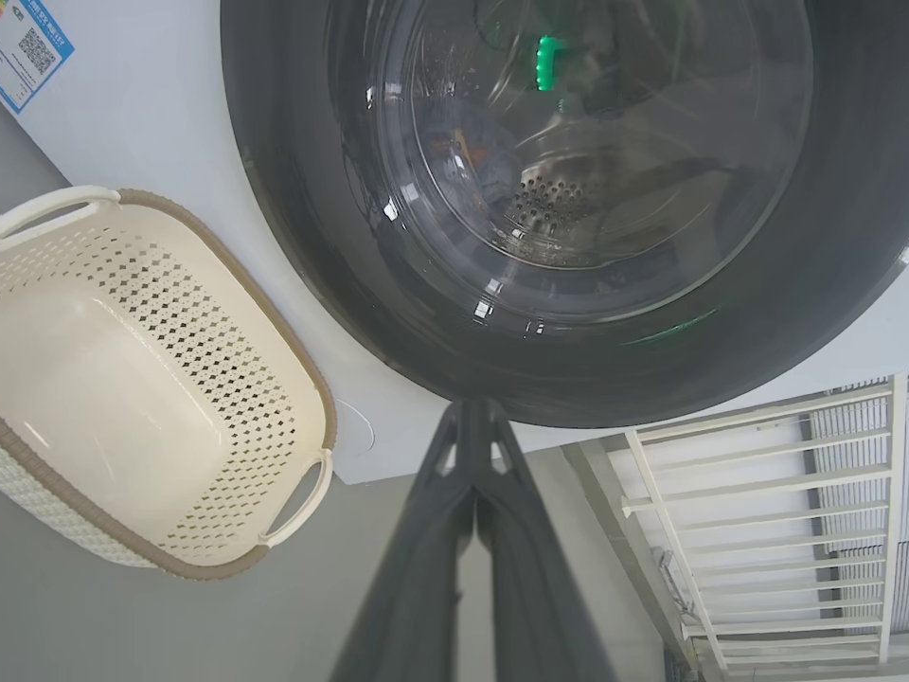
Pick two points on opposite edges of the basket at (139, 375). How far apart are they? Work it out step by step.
Real size ≈ 23.1 cm
Opposite edges: (15, 500), (244, 271)
Size in the image = √((244 - 15)² + (500 - 271)²) = 324 px
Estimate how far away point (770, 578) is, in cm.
158.5
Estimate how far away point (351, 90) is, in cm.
31.2
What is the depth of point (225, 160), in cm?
37.0
